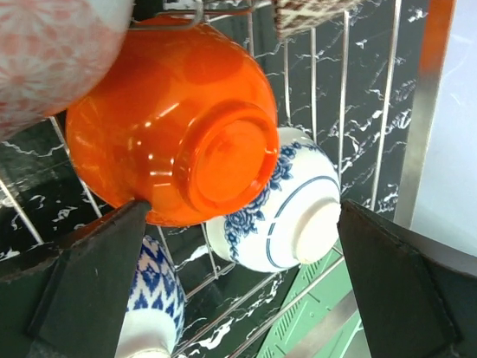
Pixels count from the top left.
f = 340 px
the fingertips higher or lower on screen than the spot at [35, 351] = higher
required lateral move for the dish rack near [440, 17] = right
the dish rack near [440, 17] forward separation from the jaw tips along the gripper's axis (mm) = 96
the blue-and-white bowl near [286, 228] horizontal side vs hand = right
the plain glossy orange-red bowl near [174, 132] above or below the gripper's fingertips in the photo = above
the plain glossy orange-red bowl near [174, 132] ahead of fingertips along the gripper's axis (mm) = 14
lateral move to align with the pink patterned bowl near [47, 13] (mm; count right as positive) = -35
